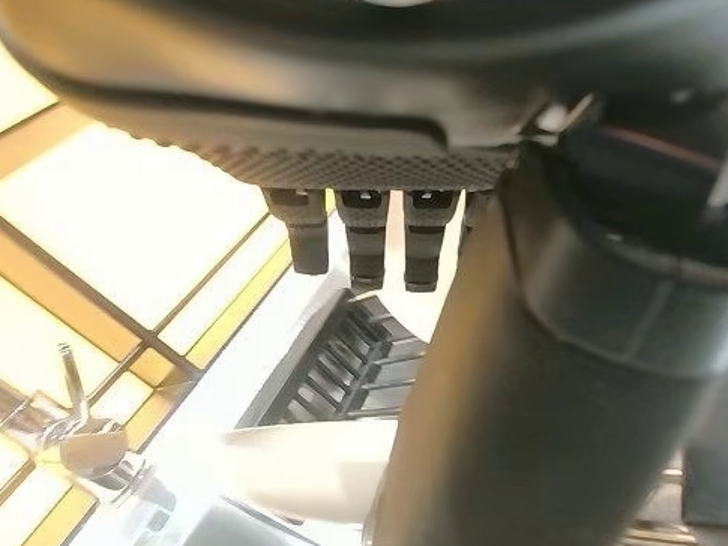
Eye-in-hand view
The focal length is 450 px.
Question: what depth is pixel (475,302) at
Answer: 6.0 cm

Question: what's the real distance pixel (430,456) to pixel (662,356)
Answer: 3.6 cm

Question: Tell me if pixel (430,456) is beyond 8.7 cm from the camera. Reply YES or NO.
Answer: NO

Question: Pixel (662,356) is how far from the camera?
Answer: 5.0 cm

